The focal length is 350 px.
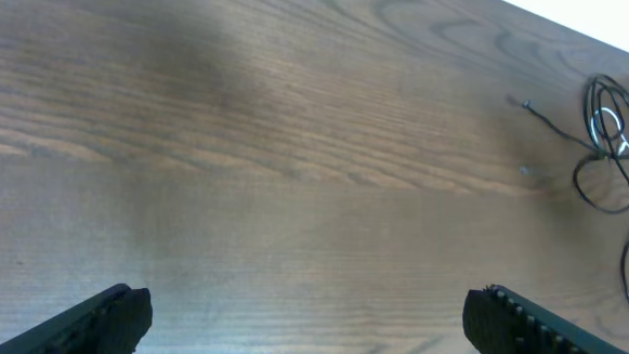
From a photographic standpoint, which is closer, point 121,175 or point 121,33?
point 121,175

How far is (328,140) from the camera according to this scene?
0.41m

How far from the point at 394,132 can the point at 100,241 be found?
1.127 feet

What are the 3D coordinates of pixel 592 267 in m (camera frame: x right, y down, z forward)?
(0.453, 0.149, 0.572)

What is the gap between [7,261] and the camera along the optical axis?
26.4cm

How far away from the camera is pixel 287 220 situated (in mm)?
368

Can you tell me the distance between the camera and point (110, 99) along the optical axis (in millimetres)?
318

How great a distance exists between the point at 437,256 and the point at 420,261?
2.9cm

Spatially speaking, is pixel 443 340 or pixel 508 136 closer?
pixel 443 340

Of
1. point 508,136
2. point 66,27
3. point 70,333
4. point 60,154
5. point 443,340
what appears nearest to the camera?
point 70,333

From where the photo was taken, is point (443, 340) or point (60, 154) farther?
point (443, 340)

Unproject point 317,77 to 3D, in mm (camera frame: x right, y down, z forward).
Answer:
(3, -118, 419)

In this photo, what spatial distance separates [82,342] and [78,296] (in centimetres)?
26.6

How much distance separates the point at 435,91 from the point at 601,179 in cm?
39.1

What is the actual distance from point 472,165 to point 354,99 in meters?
0.20

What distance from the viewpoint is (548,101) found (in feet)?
2.00

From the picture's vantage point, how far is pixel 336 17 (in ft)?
1.47

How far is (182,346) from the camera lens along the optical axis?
30.3 centimetres

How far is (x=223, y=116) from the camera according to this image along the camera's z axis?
360mm

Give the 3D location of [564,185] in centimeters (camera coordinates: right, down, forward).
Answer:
(41.3, 1.5, 58.2)

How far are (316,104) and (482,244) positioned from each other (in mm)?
294

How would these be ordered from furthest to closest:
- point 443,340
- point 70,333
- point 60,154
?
1. point 443,340
2. point 60,154
3. point 70,333

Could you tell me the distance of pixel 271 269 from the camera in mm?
350
